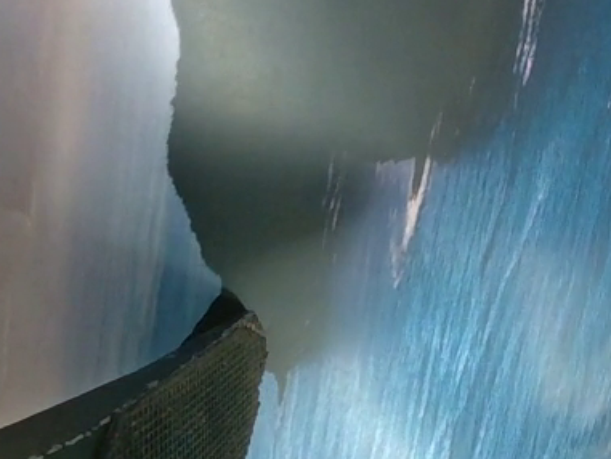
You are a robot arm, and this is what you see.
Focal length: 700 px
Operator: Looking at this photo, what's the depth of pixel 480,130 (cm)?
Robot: 17.5
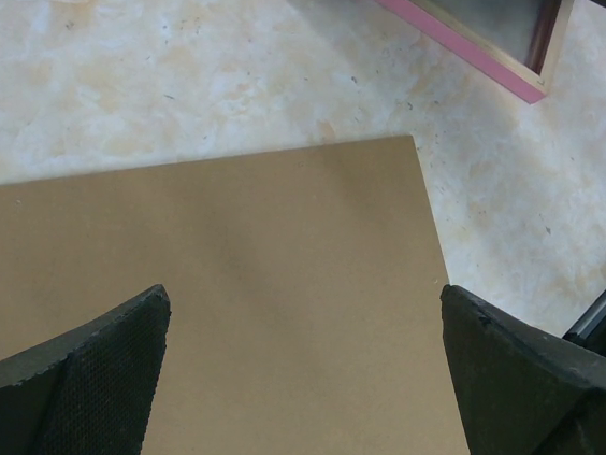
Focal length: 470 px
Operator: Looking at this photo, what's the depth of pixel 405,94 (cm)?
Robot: 41.9
